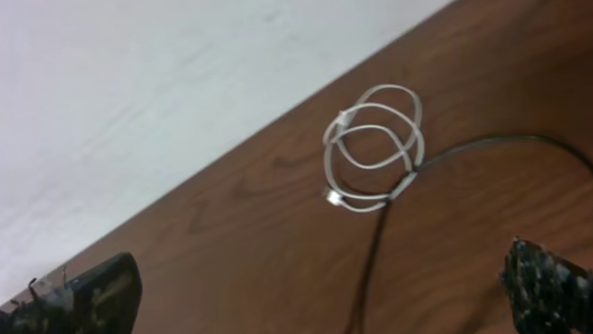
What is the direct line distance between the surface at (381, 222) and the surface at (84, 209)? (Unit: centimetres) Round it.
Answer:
Going straight from the surface at (381, 222) to the surface at (84, 209) covers 50 centimetres.
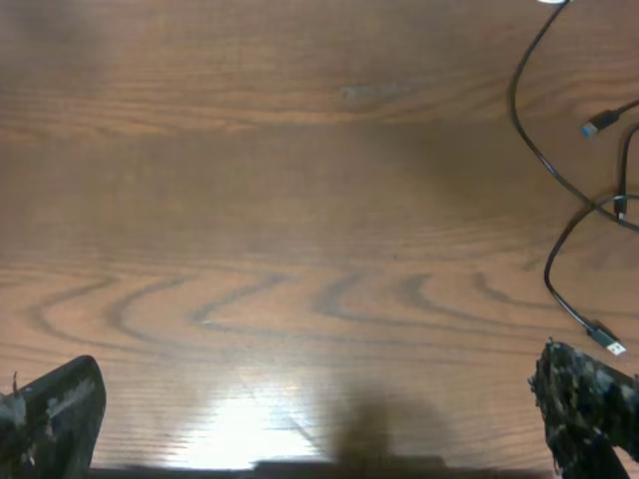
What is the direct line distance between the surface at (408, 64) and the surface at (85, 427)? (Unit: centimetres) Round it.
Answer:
Going straight from the surface at (408, 64) to the surface at (85, 427) covers 53 centimetres.
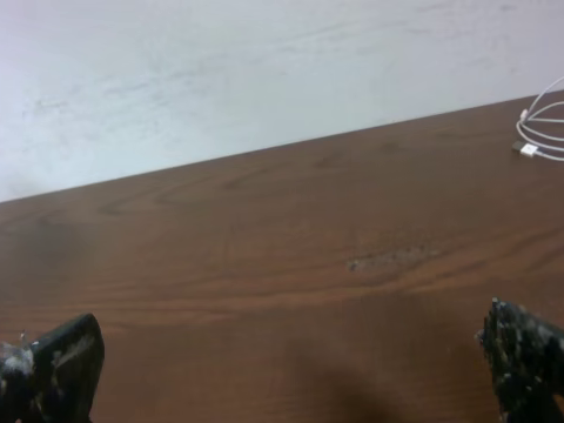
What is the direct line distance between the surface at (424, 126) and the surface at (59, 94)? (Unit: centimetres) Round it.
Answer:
Going straight from the surface at (424, 126) to the surface at (59, 94) covers 56 centimetres.
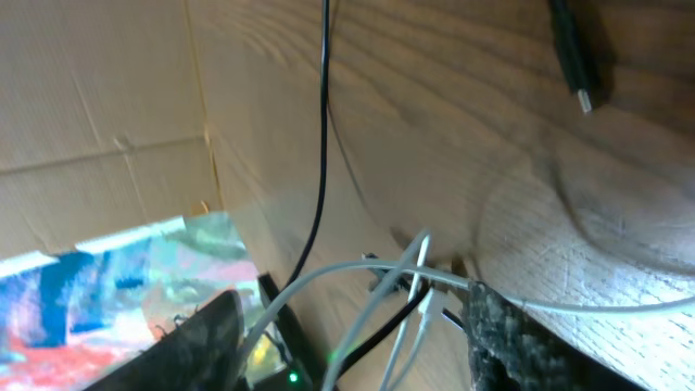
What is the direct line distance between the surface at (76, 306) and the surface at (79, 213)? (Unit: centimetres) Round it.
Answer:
Going straight from the surface at (76, 306) to the surface at (79, 213) covers 28 centimetres.
